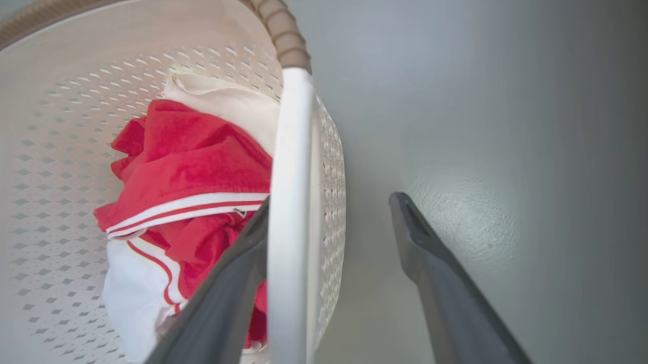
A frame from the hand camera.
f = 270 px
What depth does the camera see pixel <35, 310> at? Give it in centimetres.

19.0 centimetres

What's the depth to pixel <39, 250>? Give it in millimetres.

200 millimetres

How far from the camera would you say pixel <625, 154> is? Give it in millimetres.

159 millimetres

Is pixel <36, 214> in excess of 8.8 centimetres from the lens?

yep

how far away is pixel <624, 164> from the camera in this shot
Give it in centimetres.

15.9 centimetres

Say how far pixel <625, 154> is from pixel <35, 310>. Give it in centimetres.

42.9 centimetres

